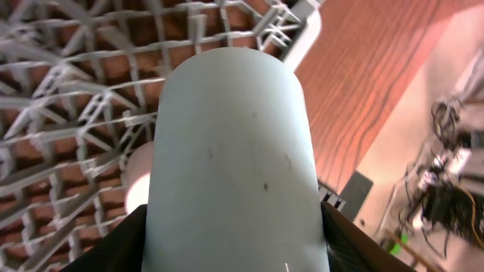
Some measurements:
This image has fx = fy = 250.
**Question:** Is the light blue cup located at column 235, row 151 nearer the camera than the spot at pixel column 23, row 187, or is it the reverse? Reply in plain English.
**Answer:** The light blue cup located at column 235, row 151 is closer to the camera.

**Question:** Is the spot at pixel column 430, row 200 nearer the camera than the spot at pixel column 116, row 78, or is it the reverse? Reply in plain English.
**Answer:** The spot at pixel column 116, row 78 is closer to the camera.

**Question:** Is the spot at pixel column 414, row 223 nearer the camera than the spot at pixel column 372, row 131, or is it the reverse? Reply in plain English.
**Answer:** The spot at pixel column 372, row 131 is closer to the camera.

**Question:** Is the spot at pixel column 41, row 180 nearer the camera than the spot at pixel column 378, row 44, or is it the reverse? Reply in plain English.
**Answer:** The spot at pixel column 41, row 180 is closer to the camera.

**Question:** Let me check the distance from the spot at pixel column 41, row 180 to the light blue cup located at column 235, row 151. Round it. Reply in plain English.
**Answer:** My estimate is 31 cm.

